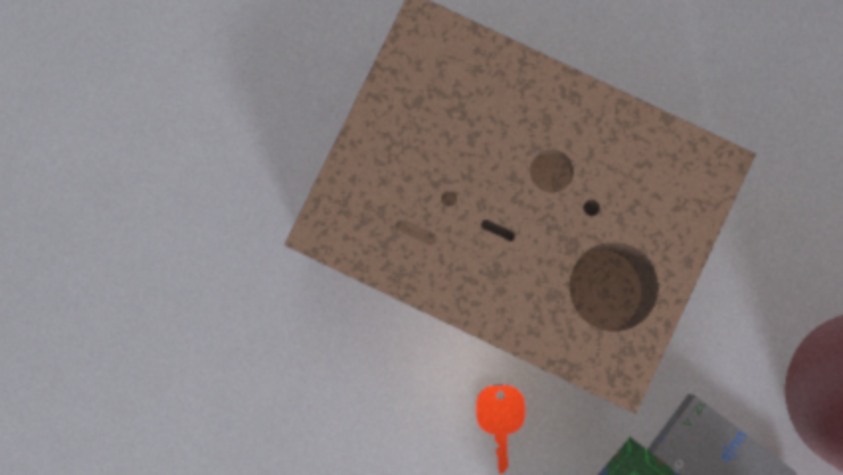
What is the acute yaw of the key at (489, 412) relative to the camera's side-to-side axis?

90 deg.

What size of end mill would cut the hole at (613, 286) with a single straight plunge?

3.7 centimetres.

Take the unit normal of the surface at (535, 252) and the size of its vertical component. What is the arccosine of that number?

0 deg.

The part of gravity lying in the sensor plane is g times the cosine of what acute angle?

84 deg.

